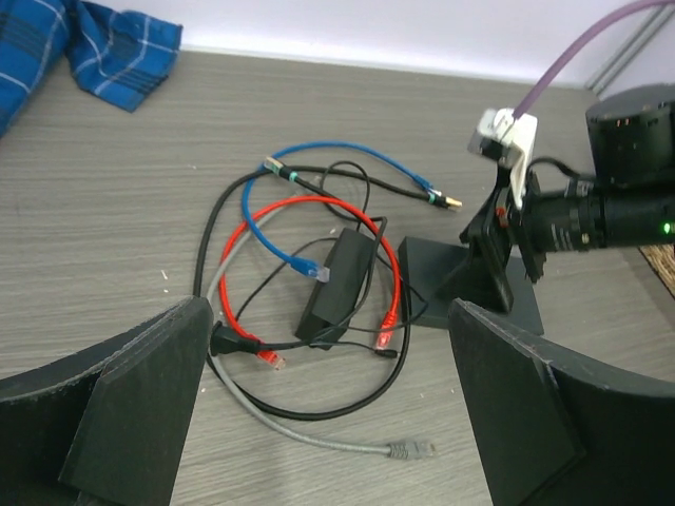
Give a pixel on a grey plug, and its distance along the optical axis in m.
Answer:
(409, 450), 0.369 m

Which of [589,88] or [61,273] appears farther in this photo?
[589,88]

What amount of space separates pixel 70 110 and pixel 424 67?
22.01 inches

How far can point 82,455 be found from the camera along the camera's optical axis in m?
0.073

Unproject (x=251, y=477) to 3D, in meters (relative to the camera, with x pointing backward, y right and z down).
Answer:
(-0.326, -0.069, 0.176)

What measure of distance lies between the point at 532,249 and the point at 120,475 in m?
0.353

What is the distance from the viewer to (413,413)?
15.30 inches

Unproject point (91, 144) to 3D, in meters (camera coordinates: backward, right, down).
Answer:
(-0.456, -0.275, -0.123)

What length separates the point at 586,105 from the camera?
2.709ft

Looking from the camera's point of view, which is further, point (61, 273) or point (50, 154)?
point (50, 154)

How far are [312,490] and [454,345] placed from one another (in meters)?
0.255

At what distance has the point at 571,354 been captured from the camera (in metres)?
0.090

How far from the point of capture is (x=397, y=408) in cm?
38.8

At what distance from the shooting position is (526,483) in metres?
0.090

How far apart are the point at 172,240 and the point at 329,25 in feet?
1.441

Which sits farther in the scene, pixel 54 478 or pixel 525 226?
pixel 525 226

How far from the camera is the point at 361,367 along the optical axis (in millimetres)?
400

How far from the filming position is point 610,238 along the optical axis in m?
0.330
